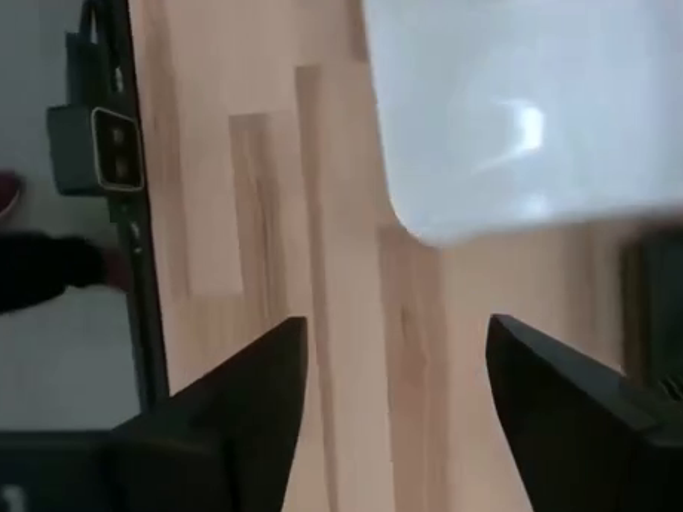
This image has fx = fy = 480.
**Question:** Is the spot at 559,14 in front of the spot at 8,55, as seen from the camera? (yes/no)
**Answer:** Yes.

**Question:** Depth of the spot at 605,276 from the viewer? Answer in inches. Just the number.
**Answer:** 11.0

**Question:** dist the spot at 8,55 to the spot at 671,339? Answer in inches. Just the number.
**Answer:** 54.0

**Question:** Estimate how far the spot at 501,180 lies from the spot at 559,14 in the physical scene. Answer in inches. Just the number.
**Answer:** 3.8

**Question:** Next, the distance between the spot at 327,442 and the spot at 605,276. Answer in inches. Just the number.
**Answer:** 7.8

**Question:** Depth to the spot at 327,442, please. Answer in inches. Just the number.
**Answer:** 11.9

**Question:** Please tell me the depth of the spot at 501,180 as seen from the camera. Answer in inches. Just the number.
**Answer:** 10.9

